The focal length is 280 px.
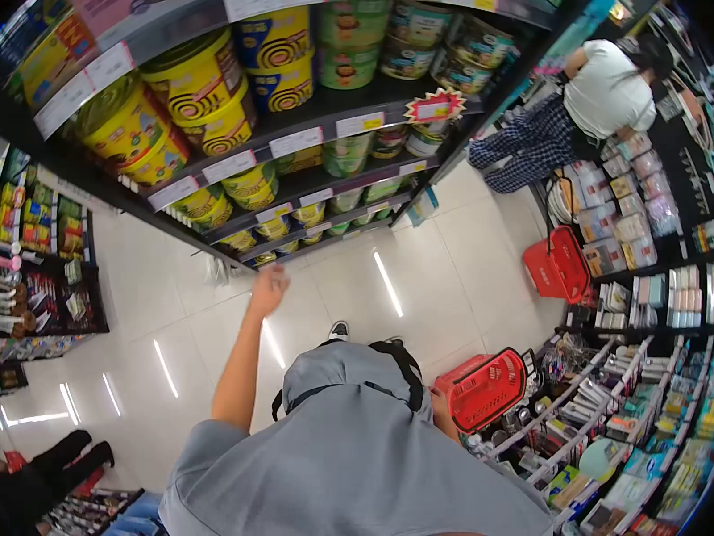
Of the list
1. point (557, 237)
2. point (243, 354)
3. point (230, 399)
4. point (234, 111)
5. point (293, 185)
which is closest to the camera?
point (234, 111)

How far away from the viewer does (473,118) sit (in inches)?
23.03

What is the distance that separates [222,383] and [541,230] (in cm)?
199.5

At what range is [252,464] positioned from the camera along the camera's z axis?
193 millimetres

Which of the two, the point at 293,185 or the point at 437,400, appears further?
the point at 293,185

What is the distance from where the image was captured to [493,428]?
1285mm

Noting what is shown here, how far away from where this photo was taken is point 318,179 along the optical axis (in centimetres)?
92.2

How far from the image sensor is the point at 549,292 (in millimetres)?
1397

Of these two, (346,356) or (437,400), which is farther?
(437,400)

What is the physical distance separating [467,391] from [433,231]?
99.8 cm

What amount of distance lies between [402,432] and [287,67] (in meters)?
0.535

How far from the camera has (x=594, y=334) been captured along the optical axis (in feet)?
4.018

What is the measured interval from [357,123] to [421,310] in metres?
1.470

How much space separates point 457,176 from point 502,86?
1.159m

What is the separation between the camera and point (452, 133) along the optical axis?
2.236 feet

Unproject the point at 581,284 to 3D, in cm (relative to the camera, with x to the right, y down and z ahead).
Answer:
(136.4, 9.8, 124.4)

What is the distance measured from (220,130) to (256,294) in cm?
31.4

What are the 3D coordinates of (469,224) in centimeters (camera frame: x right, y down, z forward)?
(67.2, -26.1, 153.3)

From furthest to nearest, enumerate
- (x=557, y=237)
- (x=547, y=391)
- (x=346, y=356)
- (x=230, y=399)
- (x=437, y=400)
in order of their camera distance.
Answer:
(x=557, y=237), (x=547, y=391), (x=437, y=400), (x=346, y=356), (x=230, y=399)

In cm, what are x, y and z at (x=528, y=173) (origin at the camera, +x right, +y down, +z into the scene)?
(97.4, -53.0, 126.2)

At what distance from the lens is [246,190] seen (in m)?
0.572

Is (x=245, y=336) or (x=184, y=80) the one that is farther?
(x=245, y=336)

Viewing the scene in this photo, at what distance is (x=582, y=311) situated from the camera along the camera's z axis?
1434 mm
